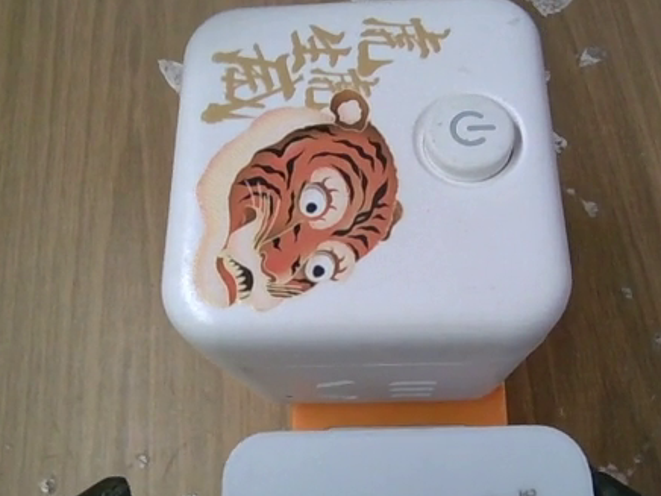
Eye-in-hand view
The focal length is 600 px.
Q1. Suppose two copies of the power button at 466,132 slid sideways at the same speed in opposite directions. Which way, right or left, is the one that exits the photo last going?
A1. left

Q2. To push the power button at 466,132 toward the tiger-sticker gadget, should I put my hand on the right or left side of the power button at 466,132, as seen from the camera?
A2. right

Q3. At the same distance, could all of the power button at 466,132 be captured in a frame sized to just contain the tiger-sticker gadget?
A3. yes

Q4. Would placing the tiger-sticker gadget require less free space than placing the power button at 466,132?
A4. no

